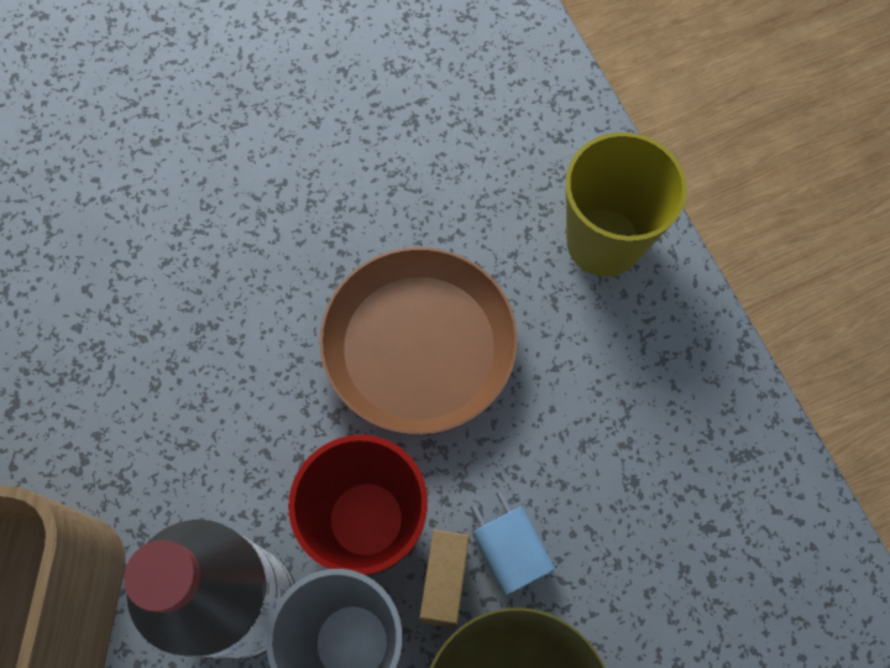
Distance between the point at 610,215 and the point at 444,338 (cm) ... 15
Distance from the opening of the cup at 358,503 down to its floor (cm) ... 6
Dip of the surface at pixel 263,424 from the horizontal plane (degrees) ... 0
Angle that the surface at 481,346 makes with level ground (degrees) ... 0
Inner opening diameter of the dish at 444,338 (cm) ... 13
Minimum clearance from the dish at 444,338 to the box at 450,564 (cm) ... 7
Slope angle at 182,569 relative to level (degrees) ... 0
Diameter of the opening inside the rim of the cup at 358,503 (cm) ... 7
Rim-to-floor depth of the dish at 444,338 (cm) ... 2
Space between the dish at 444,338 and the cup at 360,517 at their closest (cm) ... 2
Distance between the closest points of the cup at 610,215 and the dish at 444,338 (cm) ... 6
